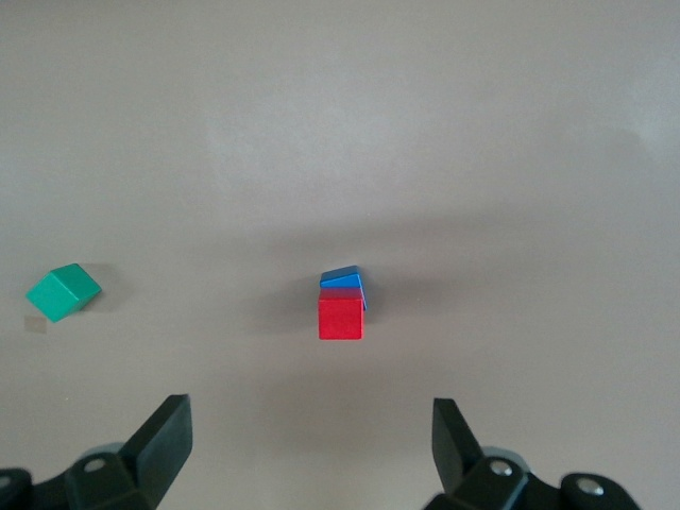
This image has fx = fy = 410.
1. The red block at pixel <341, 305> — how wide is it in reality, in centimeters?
4.8 cm
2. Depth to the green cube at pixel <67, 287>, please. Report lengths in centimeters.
50.3 cm
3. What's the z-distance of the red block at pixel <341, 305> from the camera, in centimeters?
45.7 cm
